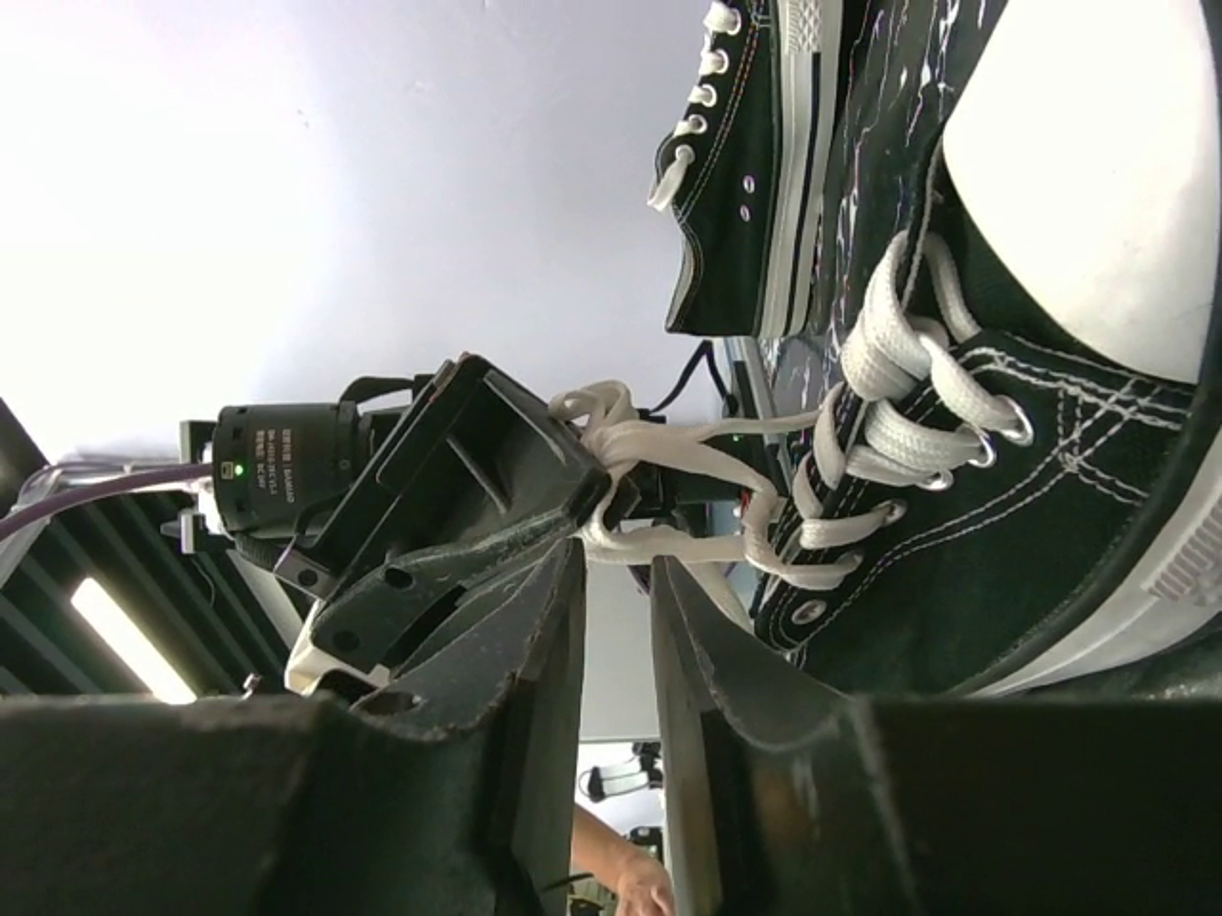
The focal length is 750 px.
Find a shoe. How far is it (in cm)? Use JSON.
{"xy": [745, 157], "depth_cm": 36.0}
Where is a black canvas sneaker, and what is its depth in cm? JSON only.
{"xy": [999, 525], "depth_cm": 14.0}
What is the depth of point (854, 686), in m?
0.203
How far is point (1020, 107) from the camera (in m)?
0.104
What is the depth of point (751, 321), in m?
0.430
